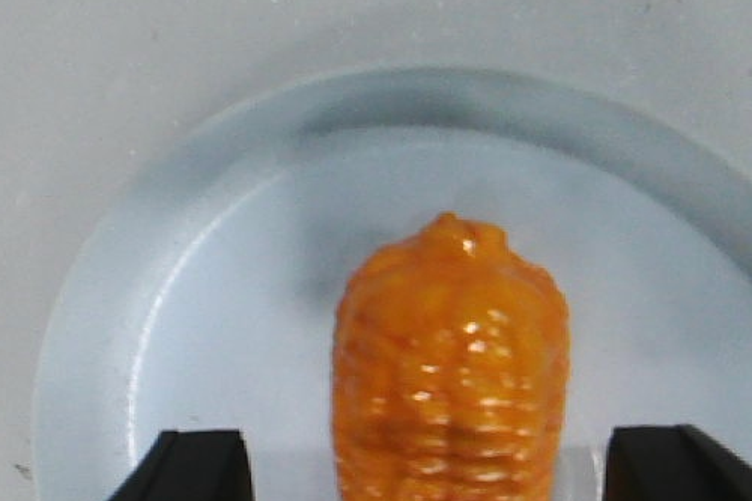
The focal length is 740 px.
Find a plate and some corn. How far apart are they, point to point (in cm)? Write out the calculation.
Plate: at (193, 322), depth ≈ 17.0 cm
Corn: at (450, 357), depth ≈ 11.7 cm
Gap across the image ≈ 5.6 cm
Depth gap = 17.0 − 11.7 = 5.3 cm
Total distance = √(gap across the image² + depth gap²) = √(5.6² + 5.3²) = 7.7 cm
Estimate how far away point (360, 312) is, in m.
0.13
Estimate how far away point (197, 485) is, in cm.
9.4
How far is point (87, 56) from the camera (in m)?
0.16
